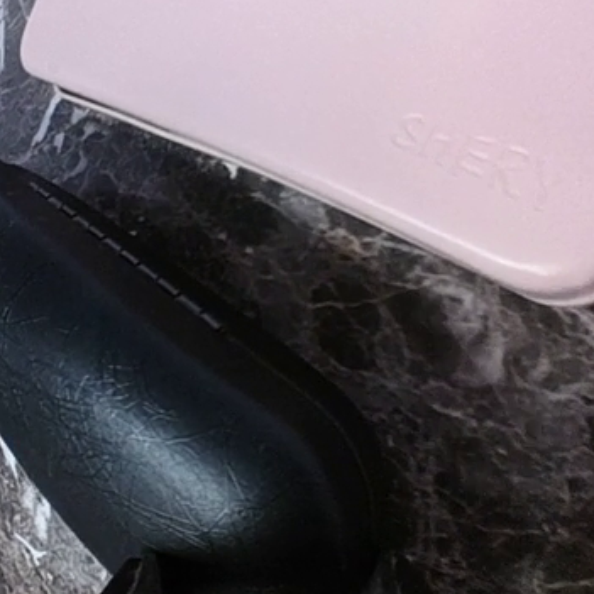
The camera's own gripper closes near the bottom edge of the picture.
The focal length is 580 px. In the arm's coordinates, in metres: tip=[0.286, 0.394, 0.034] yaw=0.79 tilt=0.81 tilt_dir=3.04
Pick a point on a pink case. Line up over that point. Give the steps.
Pink case: pixel (467, 63)
Where the gripper would land: (264, 583)
Gap right in the image ≈ 0.041 m
Gap up in the image ≈ 0.079 m
Image right, in the arm's axes = (cos(yaw), sin(yaw)) = (cos(0.79), sin(0.79)) = (0.704, 0.710)
Image up, in the arm's axes = (-sin(yaw), cos(yaw)) = (-0.710, 0.704)
Move = gap right * image right + gap up * image up = 0.041 * (0.704, 0.710) + 0.079 * (-0.710, 0.704) = (-0.027, 0.085) m
Goal = tip + move = (0.286, 0.394) + (-0.027, 0.085) = (0.259, 0.479) m
Length of the move = sqrt((-0.027)^2 + 0.085^2) = 0.089 m
Lined up already (within 0.02 m)? 0.089 >= 0.02, so no
